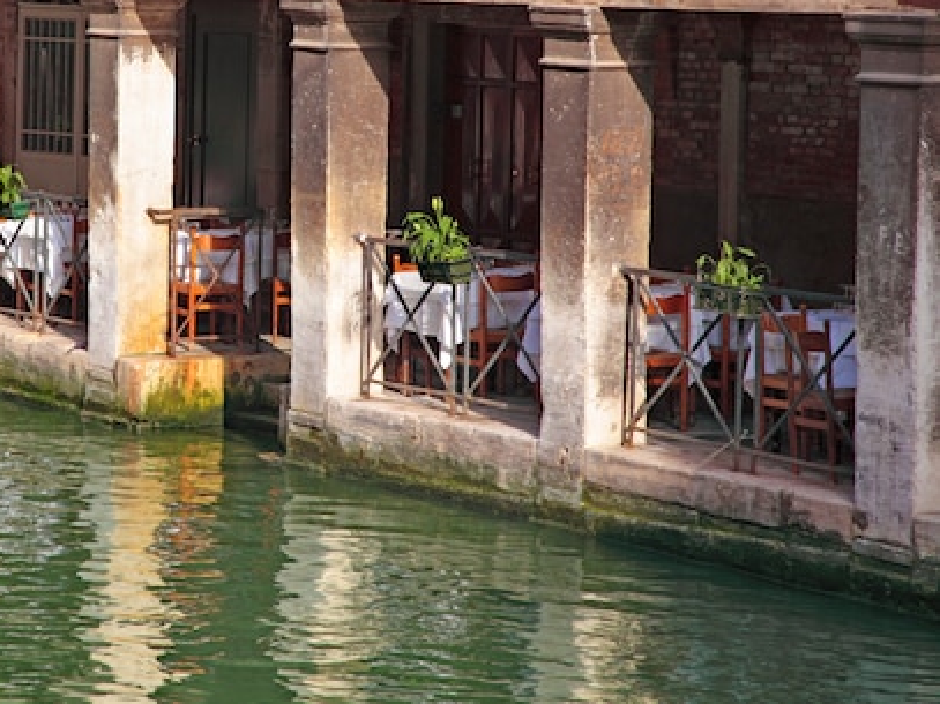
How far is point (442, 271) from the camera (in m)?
17.062
